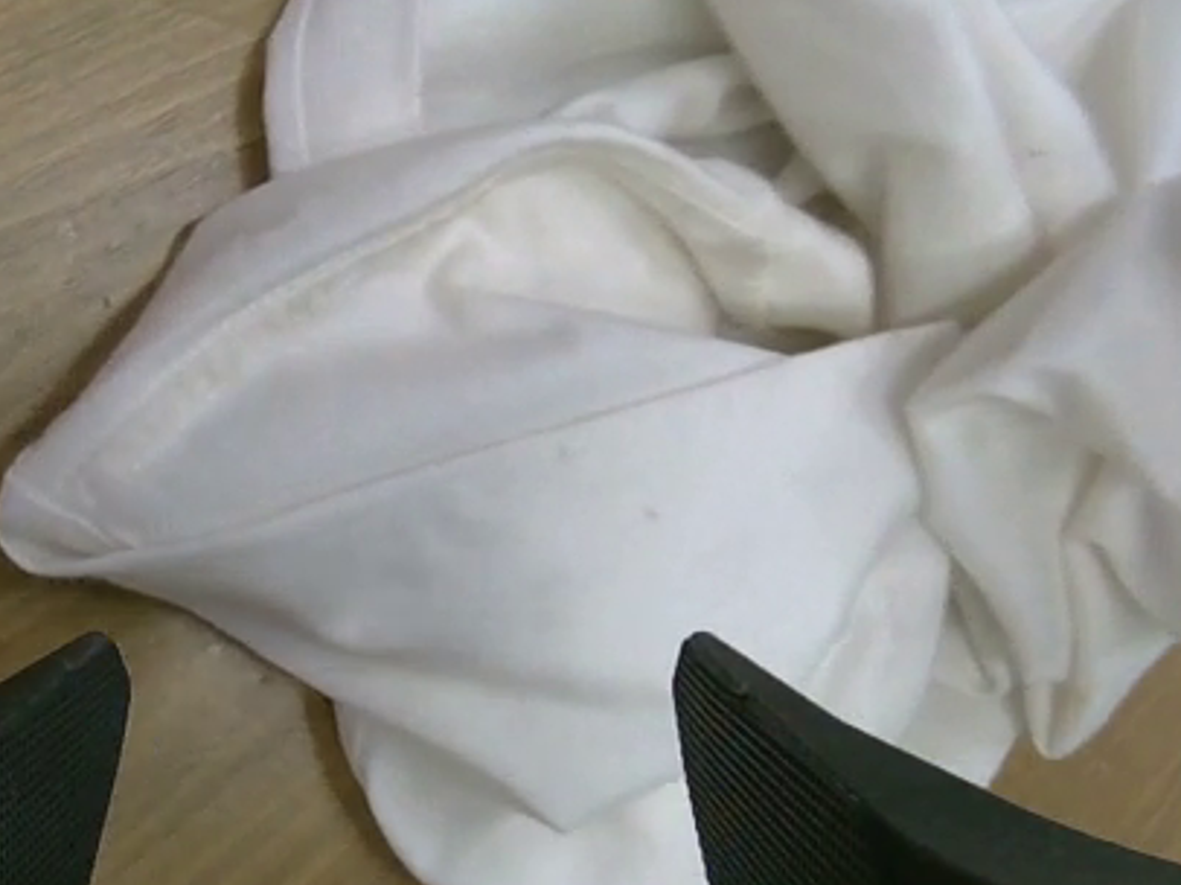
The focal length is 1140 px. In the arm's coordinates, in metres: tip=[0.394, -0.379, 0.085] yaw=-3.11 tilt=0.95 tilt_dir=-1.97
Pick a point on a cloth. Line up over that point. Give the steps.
Cloth: at (778, 243)
Where the gripper would land: (271, 624)
Gap right in the image ≈ 0.100 m
Gap up in the image ≈ 0.070 m
Image right, in the arm's axes = (cos(yaw), sin(yaw)) = (cos(-3.11), sin(-3.11)) = (-1.000, -0.032)
Image up, in the arm's axes = (-sin(yaw), cos(yaw)) = (0.032, -1.000)
Move = gap right × image right + gap up × image up = 0.100 × (-1.000, -0.032) + 0.070 × (0.032, -1.000) = (-0.098, -0.073) m
New position = tip + move = (0.394, -0.379) + (-0.098, -0.073) = (0.296, -0.452) m
Distance to move = √((-0.098)² + (-0.073)²) = 0.122 m
Lined up before moving (within 0.02 m)? 0.122 ≥ 0.02, so no
